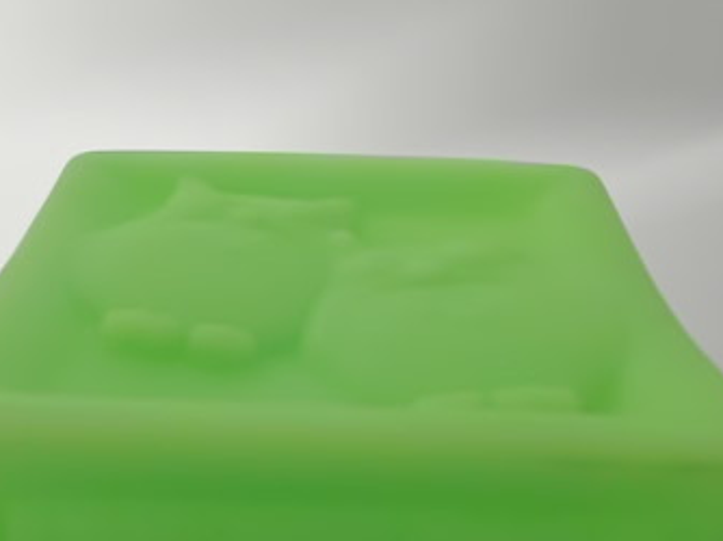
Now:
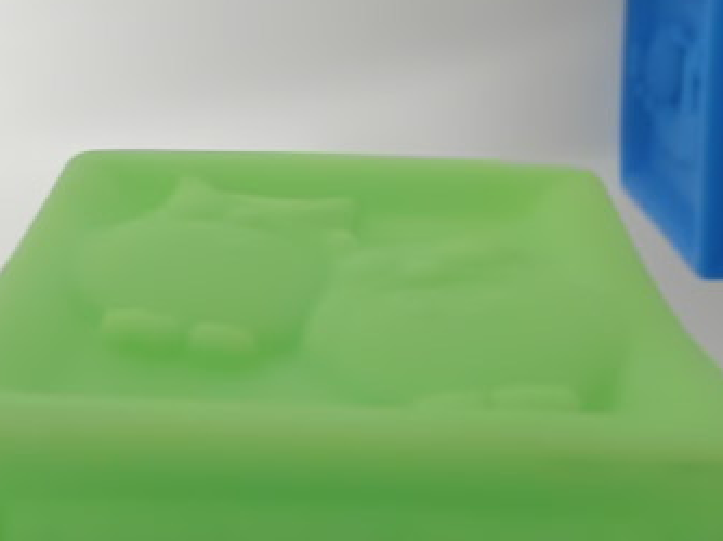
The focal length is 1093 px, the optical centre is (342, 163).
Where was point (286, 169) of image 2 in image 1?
moved
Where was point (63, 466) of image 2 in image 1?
moved
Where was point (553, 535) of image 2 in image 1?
moved
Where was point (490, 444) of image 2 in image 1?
moved
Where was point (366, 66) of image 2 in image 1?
out of view
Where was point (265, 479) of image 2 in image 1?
moved
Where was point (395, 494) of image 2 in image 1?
moved
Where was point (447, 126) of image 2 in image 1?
out of view
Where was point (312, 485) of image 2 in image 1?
moved
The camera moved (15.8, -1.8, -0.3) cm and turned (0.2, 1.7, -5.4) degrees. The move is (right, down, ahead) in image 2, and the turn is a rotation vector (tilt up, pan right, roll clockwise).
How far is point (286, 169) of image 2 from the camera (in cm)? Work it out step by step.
Match in image 1: it moved, so can't triangulate
Depth: about 10.3 cm
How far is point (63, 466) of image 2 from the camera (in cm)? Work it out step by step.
Match in image 1: it moved, so can't triangulate
Depth: about 7.1 cm
